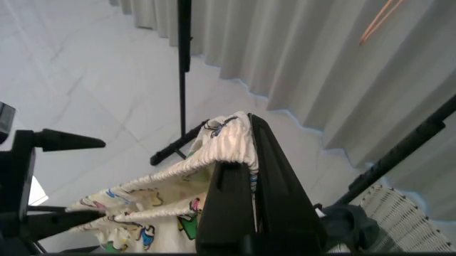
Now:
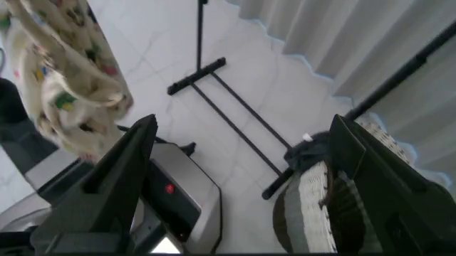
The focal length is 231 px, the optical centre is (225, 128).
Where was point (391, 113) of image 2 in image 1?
hidden
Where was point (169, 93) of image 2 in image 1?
[152, 164]
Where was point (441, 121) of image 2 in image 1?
[442, 168]
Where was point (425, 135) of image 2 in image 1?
[428, 182]
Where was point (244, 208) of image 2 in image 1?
out of view
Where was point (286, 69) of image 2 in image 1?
[273, 125]
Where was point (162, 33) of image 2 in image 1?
[143, 100]
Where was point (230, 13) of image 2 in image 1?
[211, 74]
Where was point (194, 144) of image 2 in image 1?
hidden
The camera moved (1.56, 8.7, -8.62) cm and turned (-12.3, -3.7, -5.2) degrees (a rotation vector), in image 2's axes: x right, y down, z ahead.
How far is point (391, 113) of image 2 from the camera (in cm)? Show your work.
In image 1: hidden, so can't triangulate
Depth by eye ≈ 125.2 cm
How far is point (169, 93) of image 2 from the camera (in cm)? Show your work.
In image 1: (152, 164)
Lens distortion: small
Corrected for the turn = (152, 164) rotated by (12.3, 3.7, 5.2) degrees = (168, 108)
Parallax in y = 108 - 93 = 15 px
Pixels from centre = 108 - 128 = -20 px
Depth = (focal length · move down - pixels from centre · move ahead) / parallax = (231 · 8.7 - (-20) · (-8.62)) / 15 = (2009.7 - 172.4) / 15 = 1837.3 / 15 = 122.5 cm
